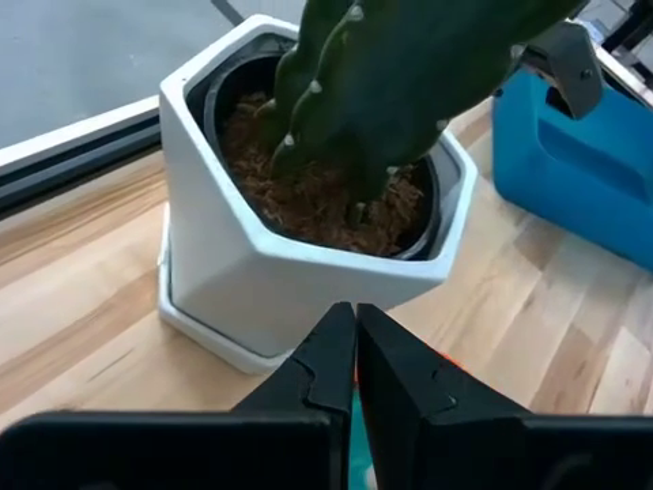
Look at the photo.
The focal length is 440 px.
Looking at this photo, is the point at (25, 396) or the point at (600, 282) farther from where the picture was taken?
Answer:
Probably the point at (600, 282).
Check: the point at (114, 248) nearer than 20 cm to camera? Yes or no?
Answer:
No.
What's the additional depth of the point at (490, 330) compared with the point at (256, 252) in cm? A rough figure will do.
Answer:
21 cm, approximately.
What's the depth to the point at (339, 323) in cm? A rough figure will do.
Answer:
About 9 cm from the camera.
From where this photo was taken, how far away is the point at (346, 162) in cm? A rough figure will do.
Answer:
Around 16 cm.
